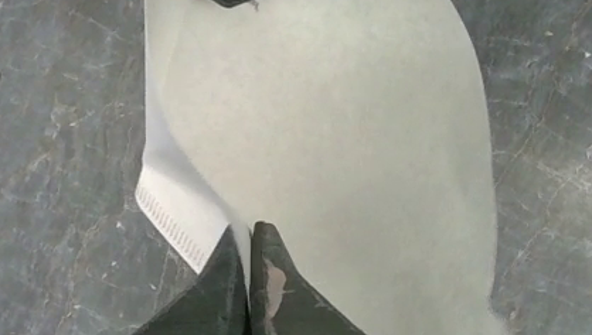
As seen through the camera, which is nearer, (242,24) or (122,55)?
(242,24)

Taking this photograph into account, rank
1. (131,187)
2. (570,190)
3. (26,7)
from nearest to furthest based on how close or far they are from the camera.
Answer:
1. (570,190)
2. (131,187)
3. (26,7)

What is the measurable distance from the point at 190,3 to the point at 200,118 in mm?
26

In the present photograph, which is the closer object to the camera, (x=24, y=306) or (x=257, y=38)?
(x=257, y=38)

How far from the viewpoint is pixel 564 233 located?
352 millimetres

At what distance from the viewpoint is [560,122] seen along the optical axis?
0.356 m

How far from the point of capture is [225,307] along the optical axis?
0.304 ft

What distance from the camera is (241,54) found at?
144 millimetres

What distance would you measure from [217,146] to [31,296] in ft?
1.096

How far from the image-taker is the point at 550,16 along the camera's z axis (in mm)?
360

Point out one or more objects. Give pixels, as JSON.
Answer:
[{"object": "coffee filter", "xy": [343, 103]}]

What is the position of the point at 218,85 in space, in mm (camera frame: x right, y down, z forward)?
(-18, -19, 143)

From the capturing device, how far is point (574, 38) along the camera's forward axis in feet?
1.170

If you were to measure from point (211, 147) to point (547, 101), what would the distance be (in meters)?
0.271

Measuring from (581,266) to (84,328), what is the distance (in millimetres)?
312

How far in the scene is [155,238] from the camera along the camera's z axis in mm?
401

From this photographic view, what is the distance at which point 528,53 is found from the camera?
0.361 meters

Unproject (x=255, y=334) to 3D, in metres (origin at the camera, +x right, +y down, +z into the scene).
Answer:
(-0.006, 0.023, 0.086)
